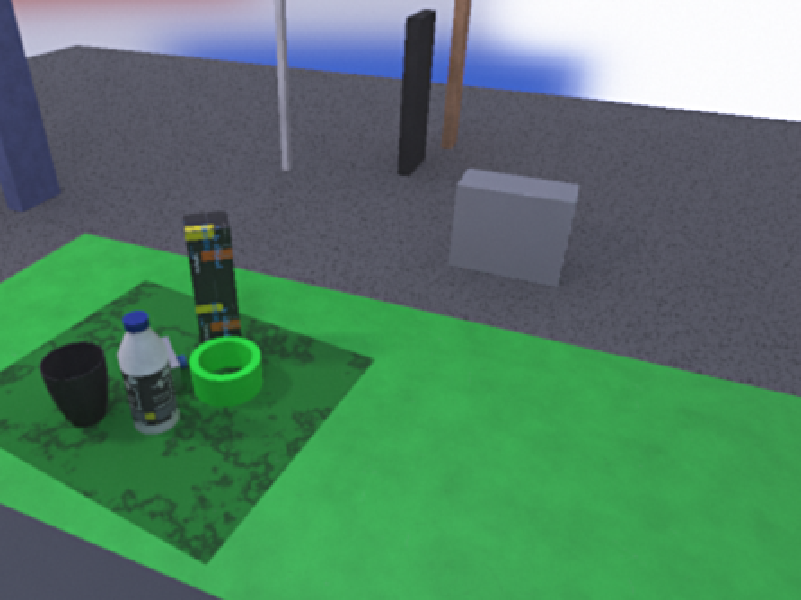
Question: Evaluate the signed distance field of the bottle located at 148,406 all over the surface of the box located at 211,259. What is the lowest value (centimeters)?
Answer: About 9.6 cm.

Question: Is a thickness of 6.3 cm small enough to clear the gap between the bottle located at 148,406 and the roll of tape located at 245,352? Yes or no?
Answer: No.

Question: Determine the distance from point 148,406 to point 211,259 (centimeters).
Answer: About 21.1 cm.

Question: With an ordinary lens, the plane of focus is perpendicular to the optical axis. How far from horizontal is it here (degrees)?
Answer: About 57°.

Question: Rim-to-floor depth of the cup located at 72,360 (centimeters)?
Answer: About 8.8 cm.

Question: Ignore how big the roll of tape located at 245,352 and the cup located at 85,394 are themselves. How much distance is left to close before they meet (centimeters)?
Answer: About 10.7 cm.

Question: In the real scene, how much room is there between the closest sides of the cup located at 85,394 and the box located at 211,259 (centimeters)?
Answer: About 13.7 cm.

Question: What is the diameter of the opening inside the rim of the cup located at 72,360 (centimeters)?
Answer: About 7.6 cm.

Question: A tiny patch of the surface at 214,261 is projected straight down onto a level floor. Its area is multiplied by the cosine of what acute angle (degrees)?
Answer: About 90°.

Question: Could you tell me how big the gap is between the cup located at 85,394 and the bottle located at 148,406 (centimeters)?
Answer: About 2.5 cm.

